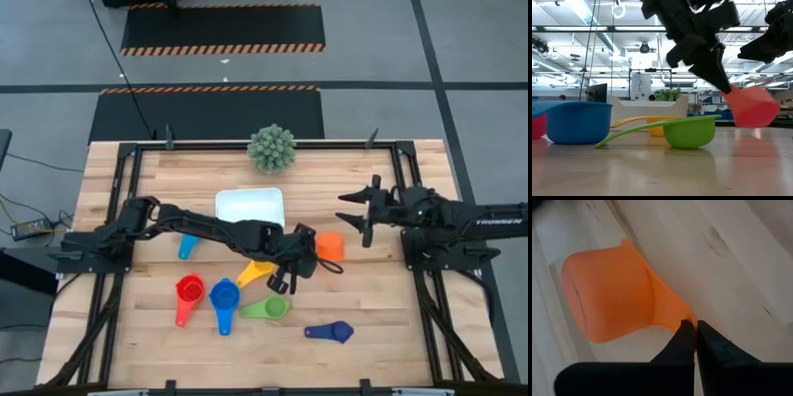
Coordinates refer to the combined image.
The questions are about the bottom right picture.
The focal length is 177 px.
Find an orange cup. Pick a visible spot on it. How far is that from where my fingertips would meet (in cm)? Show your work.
Where the fingertips would meet: pixel (697, 330), depth ≈ 11.0 cm
Orange cup: pixel (610, 297), depth ≈ 12.1 cm
Forward = object depth − fingertip depth = 12.1 − 11.0 = 1.1 cm
Right of the fingertips ≈ -5.9 cm
Down from the fingertips ≈ -2.1 cm
Distance = √(forward² + right² + down²) = √(1.1² + (-5.9)² + (-2.1)²) = 6.4 cm
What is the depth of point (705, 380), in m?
0.080
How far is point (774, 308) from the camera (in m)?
0.161
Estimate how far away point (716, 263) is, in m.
0.184
